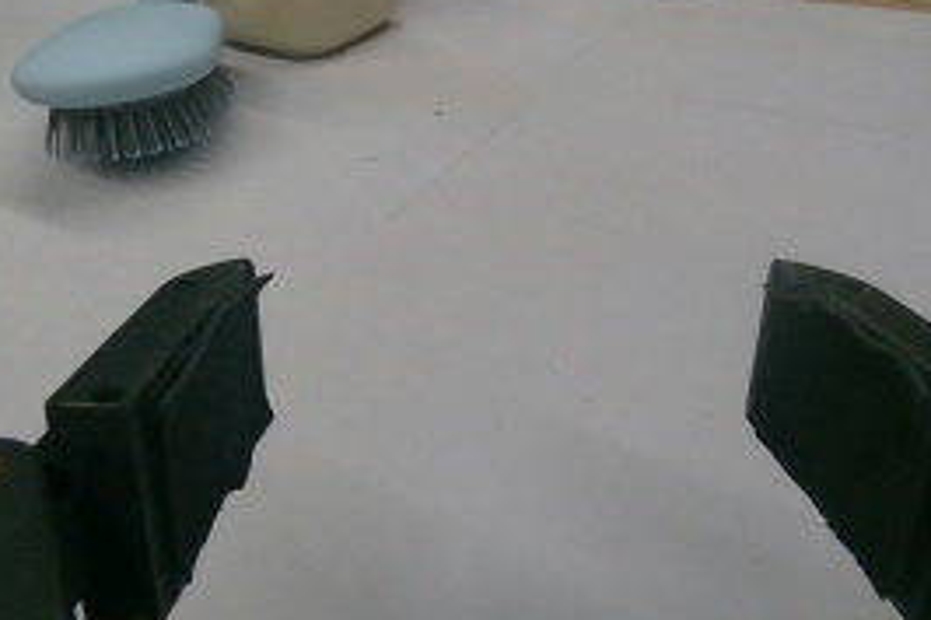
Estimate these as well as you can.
Query: How much jaw opening does the brush at pixel x=124, y=75 require?
a) 50mm
b) 36mm
c) 71mm
Result: c
